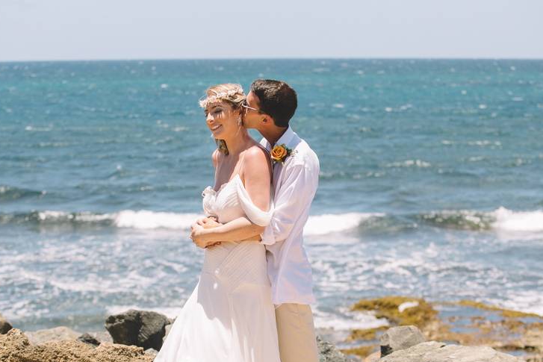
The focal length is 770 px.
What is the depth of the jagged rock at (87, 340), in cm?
819.5
